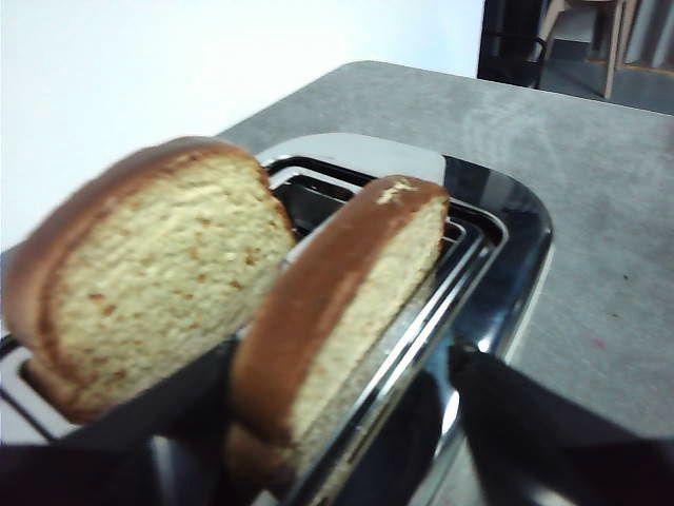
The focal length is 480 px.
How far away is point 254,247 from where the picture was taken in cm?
19.9

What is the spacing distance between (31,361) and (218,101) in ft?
1.94

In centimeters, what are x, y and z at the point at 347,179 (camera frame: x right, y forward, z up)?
(0.1, 23.7, 3.7)

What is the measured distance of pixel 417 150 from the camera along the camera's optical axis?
0.26 m

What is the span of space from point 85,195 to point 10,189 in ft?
1.41

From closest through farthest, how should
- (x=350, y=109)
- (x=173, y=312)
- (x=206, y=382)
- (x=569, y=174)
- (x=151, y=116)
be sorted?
(x=206, y=382) → (x=173, y=312) → (x=569, y=174) → (x=151, y=116) → (x=350, y=109)

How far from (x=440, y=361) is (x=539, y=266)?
0.07 metres

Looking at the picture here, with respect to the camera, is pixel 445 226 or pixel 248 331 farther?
pixel 445 226

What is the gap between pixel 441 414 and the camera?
0.438 ft

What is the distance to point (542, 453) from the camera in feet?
0.27

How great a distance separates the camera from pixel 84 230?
14.4cm

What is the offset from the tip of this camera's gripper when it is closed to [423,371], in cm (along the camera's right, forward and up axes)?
(2.4, 1.0, -0.8)

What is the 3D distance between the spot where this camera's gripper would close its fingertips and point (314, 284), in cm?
2.6

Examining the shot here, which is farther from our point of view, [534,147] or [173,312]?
[534,147]

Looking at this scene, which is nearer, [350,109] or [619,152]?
[619,152]

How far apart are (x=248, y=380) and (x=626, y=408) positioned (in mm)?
317

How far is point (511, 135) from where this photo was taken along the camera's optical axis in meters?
0.64

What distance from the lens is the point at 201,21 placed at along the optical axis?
61.1 cm

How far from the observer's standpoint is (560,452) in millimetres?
78

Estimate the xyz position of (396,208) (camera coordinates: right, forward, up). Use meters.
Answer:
(0.015, 0.138, 0.013)

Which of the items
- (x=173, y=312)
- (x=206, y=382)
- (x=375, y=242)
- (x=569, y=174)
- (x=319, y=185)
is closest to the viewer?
(x=206, y=382)

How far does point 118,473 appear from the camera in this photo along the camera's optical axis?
0.241 feet

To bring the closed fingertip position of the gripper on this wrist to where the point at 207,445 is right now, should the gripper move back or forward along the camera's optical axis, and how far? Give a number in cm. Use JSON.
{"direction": "back", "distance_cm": 2.7}

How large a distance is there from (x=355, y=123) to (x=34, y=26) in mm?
402

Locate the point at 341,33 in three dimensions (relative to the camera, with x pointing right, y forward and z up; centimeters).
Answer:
(-0.5, 87.0, 39.9)

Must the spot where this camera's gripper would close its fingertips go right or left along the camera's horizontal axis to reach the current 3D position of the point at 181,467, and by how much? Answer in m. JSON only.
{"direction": "left", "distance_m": 0.032}

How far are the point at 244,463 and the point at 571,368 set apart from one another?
1.010 feet
